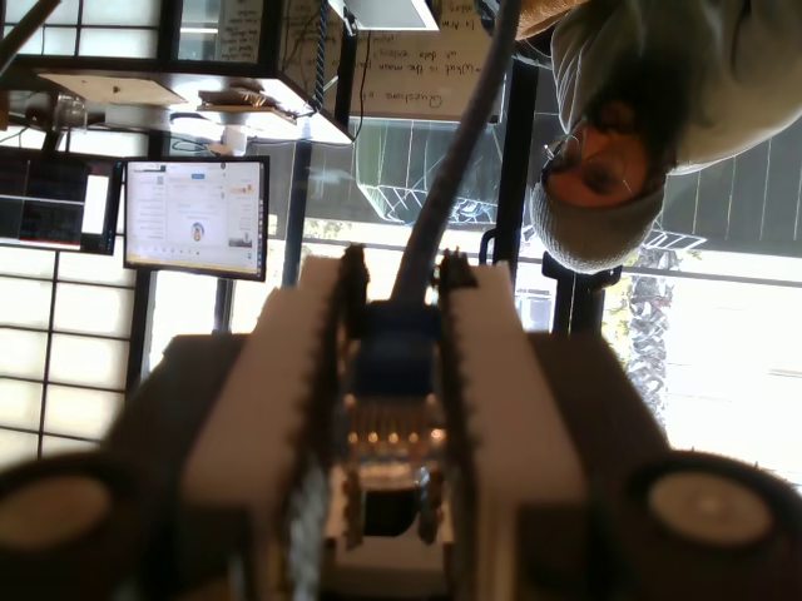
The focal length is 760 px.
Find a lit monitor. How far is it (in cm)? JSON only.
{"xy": [194, 217], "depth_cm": 210.2}
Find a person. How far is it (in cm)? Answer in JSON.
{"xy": [627, 139], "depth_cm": 113.1}
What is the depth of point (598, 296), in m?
2.376
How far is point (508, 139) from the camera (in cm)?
236.9
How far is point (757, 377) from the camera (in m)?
3.117
